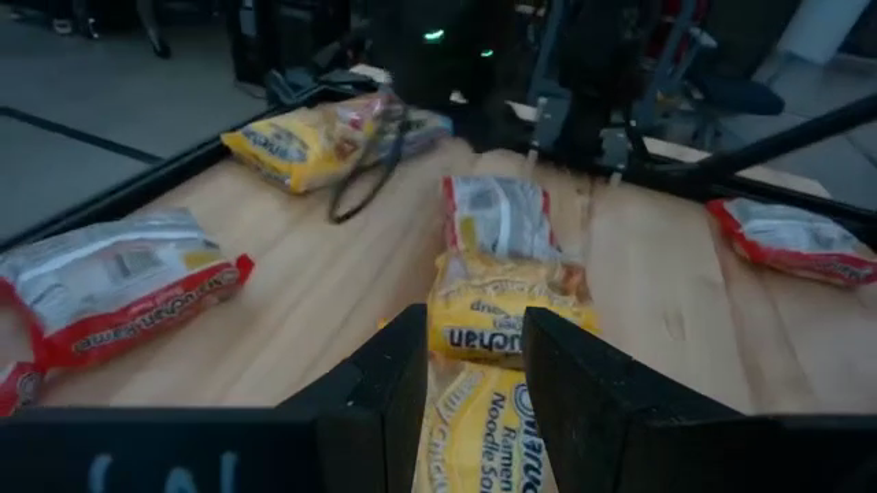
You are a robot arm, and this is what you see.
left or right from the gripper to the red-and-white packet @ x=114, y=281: Left.
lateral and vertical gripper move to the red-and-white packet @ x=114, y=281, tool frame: 21.4 cm to the left and 5.5 cm down.
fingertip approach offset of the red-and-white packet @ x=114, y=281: 15.2 cm.
